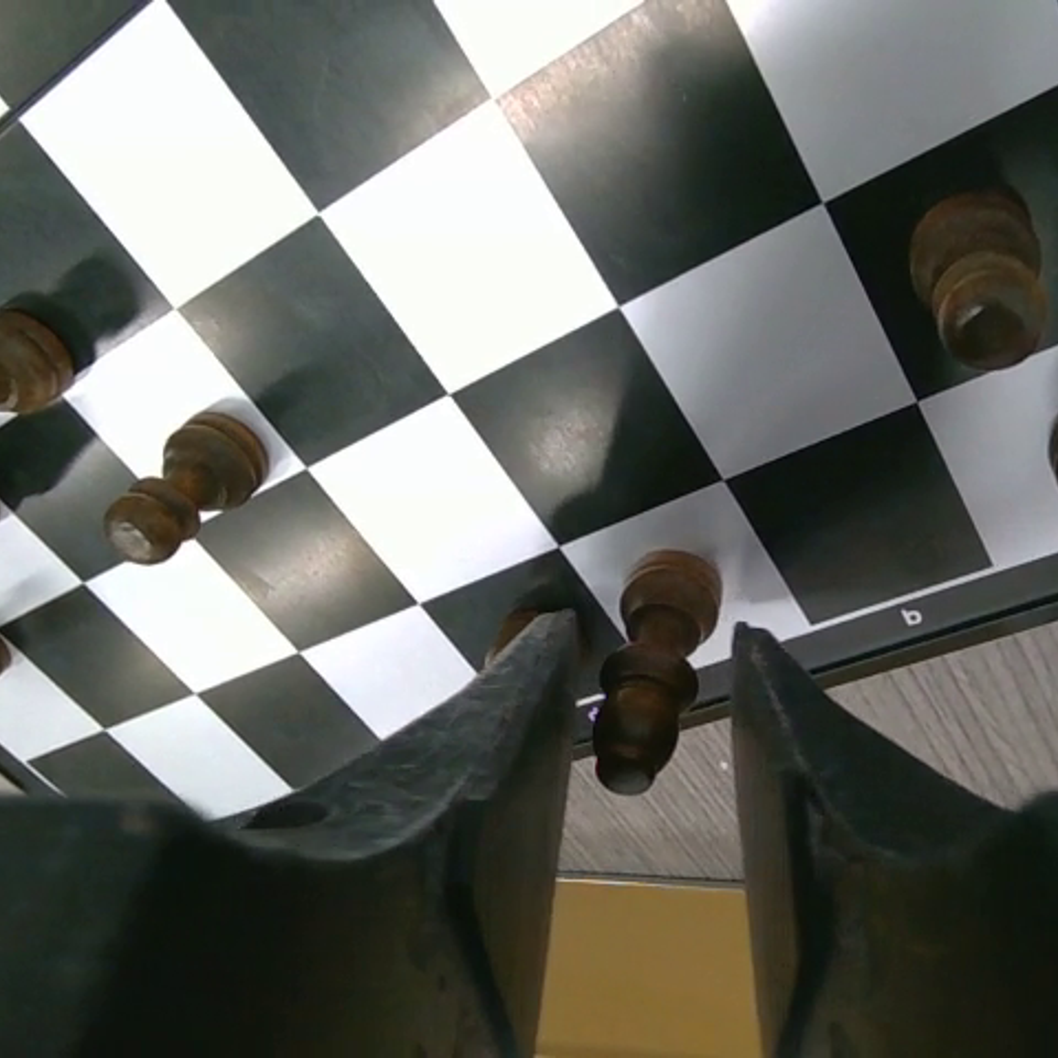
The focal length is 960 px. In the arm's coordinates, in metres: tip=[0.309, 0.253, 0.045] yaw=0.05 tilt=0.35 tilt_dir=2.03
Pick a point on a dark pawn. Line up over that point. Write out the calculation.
Dark pawn: pixel (217, 463)
Spot straight below the gripper: (646, 639)
Offset right in the picture ≈ -0.072 m
Offset up in the picture ≈ 0.021 m
Picture right, in the arm's axes = (cos(yaw), sin(yaw)) = (cos(0.05), sin(0.05)) = (0.999, 0.050)
Picture up, in the arm's axes = (-sin(yaw), cos(yaw)) = (-0.050, 0.999)
Move = offset right * picture right + offset up * picture up = -0.072 * (0.999, 0.050) + 0.021 * (-0.050, 0.999) = (-0.073, 0.017) m
Target = tip + move = (0.309, 0.253) + (-0.073, 0.017) = (0.236, 0.270) m
Length of the move = sqrt((-0.073)^2 + 0.017^2) = 0.075 m
Lined up already (within 0.02 m)? 0.075 >= 0.02, so no
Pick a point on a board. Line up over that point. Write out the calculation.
Board: pixel (463, 236)
Spot straight below the gripper: (646, 639)
Offset right in the picture ≈ -0.028 m
Offset up in the picture ≈ 0.057 m
Picture right, in the arm's axes = (cos(yaw), sin(yaw)) = (cos(0.05), sin(0.05)) = (0.999, 0.050)
Picture up, in the arm's axes = (-sin(yaw), cos(yaw)) = (-0.050, 0.999)
Move = offset right * picture right + offset up * picture up = -0.028 * (0.999, 0.050) + 0.057 * (-0.050, 0.999) = (-0.031, 0.056) m
Target = tip + move = (0.309, 0.253) + (-0.031, 0.056) = (0.278, 0.309) m
Length of the move = sqrt((-0.031)^2 + 0.056^2) = 0.064 m
Lined up already (within 0.02 m)? 0.064 >= 0.02, so no
